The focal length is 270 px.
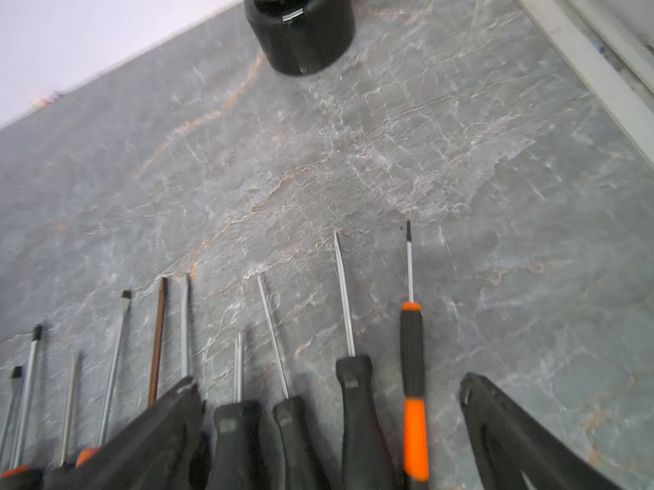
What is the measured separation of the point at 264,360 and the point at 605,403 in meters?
0.181

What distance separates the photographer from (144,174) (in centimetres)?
27.2

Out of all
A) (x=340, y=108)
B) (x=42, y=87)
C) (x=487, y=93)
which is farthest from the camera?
(x=42, y=87)

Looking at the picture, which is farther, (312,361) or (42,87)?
(42,87)

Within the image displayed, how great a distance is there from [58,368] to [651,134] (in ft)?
1.458

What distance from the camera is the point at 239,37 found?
299 mm

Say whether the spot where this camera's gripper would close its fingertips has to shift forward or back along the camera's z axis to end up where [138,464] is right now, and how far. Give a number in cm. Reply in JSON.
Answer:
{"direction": "back", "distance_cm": 2.6}

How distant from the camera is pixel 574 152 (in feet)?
0.548

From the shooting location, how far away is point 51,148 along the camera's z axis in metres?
0.336

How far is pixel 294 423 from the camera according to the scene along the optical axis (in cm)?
15.2

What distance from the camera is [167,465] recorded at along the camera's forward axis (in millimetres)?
83

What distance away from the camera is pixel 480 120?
0.626ft

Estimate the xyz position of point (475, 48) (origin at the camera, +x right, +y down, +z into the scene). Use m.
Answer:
(0.116, -0.143, 0.210)

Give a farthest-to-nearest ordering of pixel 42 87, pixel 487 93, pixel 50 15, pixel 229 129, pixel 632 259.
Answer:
pixel 42 87
pixel 50 15
pixel 229 129
pixel 487 93
pixel 632 259

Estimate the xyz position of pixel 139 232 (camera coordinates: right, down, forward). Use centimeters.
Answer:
(-16.9, -1.1, 25.0)

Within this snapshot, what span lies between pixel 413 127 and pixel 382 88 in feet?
0.150

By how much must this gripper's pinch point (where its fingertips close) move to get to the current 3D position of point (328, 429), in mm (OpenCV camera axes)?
(-1, 50, 64)

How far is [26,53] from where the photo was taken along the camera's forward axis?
1.090 feet

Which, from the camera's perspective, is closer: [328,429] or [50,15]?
[328,429]

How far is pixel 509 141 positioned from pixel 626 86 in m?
0.079

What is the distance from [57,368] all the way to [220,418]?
0.177 m

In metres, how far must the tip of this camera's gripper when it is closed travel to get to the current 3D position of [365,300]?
0.085

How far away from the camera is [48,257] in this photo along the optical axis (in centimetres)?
27.3

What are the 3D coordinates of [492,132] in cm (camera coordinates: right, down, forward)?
(11.3, -7.2, 18.6)

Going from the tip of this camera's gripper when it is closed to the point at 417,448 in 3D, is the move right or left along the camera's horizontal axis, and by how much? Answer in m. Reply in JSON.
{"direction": "right", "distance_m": 0.043}

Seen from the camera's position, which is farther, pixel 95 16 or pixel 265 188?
pixel 95 16

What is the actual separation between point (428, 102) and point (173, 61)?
0.981ft
